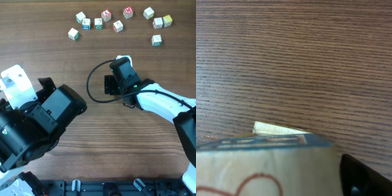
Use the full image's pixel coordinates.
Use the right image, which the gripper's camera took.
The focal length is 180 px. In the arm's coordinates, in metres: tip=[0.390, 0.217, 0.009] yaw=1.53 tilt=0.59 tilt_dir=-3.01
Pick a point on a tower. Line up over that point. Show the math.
Tower: at (245, 169)
Where the gripper would land: (270, 162)
Offset right in the image: about -0.003 m
Offset up in the image: about 0.005 m (measured parallel to the ground, though from here the point appears below the landing spot)
Image right, in the arm's axes = (cos(yaw), sin(yaw)) = (cos(1.53), sin(1.53)) = (0.041, 0.999)
Image up, in the arm's axes = (-sin(yaw), cos(yaw)) = (-0.999, 0.041)
Move = offset right * image right + offset up * image up = -0.003 * (0.041, 0.999) + 0.005 * (-0.999, 0.041) = (-0.005, -0.003) m
Target = tip + move = (0.390, 0.217) + (-0.005, -0.003) = (0.385, 0.214) m
Length of the move = sqrt((-0.005)^2 + (-0.003)^2) = 0.006 m
Lined up already (within 0.02 m)? 0.006 < 0.02, so yes
